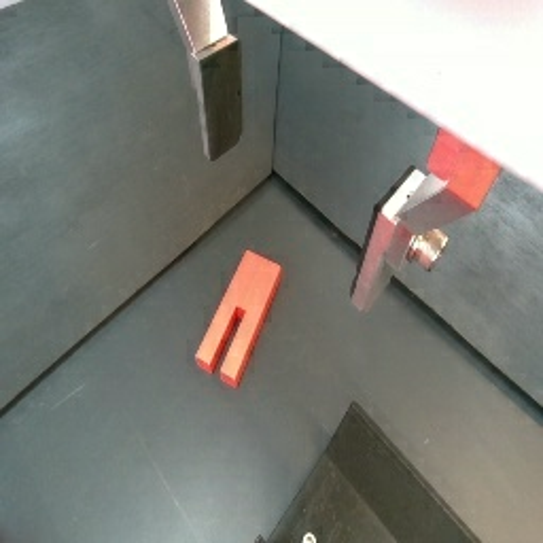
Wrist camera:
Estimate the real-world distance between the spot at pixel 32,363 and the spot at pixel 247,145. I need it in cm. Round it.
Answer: 27 centimetres
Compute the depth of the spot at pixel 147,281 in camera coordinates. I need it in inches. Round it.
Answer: 13 inches
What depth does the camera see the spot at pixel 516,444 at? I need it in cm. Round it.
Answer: 27 centimetres
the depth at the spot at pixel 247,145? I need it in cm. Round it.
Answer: 39 centimetres
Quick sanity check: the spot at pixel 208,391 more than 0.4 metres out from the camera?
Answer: No
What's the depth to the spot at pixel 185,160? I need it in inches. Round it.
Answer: 14 inches
